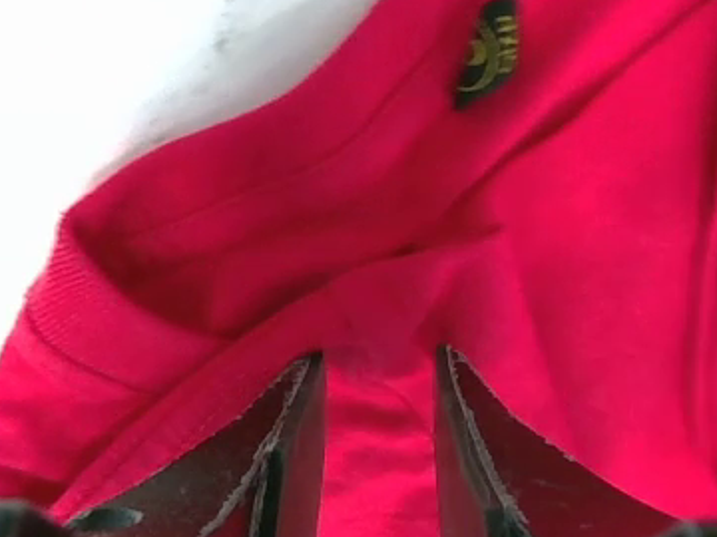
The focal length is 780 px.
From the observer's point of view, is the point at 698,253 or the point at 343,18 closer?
the point at 343,18

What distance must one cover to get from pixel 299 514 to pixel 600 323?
93mm

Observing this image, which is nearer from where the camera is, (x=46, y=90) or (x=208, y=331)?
(x=46, y=90)

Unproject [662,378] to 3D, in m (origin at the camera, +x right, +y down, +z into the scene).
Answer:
(0.073, 0.026, 0.184)

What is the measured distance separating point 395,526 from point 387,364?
4.8 cm

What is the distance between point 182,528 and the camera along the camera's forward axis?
2.82 inches

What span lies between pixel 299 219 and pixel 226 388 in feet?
0.12

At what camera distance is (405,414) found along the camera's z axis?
167mm

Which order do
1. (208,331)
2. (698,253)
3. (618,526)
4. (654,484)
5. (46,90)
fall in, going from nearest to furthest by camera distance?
1. (618,526)
2. (46,90)
3. (208,331)
4. (698,253)
5. (654,484)

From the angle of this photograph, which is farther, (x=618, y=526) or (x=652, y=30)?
(x=652, y=30)

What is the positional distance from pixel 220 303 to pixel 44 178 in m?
0.04

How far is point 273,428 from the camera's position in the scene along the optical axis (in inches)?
4.12

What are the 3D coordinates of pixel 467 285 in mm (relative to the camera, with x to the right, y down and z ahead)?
(22, 3, 157)

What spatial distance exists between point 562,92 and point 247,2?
6.1cm

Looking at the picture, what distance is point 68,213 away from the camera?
13.6cm

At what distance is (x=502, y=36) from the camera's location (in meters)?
0.14

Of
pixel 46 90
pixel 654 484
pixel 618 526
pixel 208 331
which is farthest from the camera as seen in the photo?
pixel 654 484

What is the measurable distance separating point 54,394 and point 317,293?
52mm

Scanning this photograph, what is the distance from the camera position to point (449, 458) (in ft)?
0.39

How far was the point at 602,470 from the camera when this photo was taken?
7.48 inches

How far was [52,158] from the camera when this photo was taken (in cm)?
13.4

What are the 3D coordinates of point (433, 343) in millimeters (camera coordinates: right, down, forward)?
(15, 15, 158)

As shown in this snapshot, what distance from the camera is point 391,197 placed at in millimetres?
149
